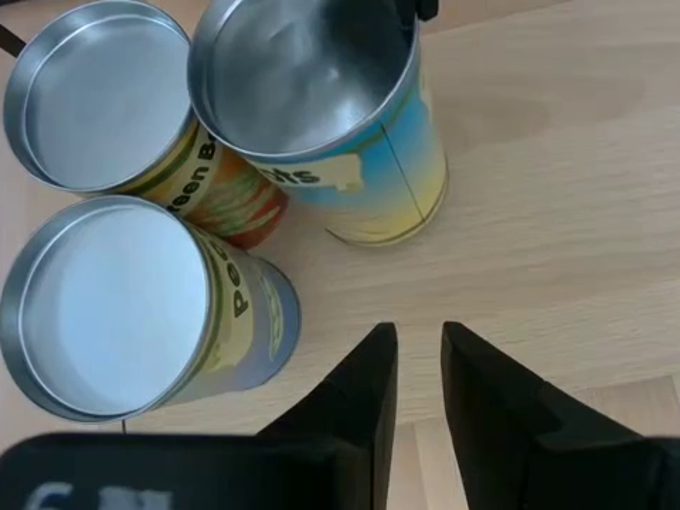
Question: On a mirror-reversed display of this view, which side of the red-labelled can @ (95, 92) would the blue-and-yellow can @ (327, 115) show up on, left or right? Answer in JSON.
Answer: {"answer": "left"}

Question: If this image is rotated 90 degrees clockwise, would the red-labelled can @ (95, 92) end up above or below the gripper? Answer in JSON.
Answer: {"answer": "above"}

